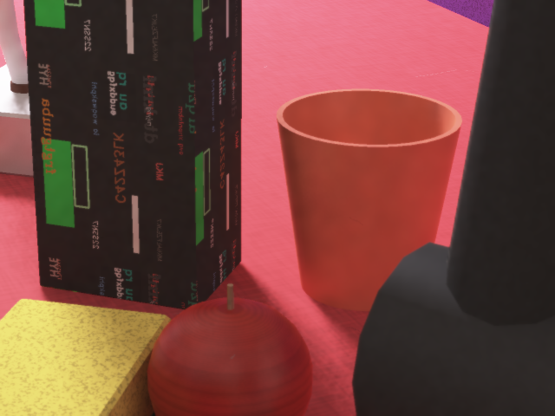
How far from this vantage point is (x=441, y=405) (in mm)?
362

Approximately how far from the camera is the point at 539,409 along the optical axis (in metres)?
0.345

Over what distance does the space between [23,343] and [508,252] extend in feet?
0.873

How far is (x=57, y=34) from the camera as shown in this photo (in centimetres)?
64.8

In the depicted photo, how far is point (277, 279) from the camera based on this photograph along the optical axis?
0.714 metres

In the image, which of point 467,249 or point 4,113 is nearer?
point 467,249

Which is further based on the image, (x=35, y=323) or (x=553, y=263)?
(x=35, y=323)

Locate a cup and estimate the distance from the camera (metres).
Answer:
[363, 185], 0.646 metres

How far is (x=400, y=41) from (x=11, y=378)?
682 mm

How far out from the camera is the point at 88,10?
639 mm

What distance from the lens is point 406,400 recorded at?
0.369 m

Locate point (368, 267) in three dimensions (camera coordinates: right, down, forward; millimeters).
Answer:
(44, 29, 668)

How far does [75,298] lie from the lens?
691mm

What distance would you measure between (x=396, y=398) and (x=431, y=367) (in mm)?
14

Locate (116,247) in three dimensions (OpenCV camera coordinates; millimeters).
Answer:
(-79, 19, 679)

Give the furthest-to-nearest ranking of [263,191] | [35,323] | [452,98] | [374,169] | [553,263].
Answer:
1. [452,98]
2. [263,191]
3. [374,169]
4. [35,323]
5. [553,263]

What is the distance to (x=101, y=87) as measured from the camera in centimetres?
65.1

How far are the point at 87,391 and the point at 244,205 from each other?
11.63 inches
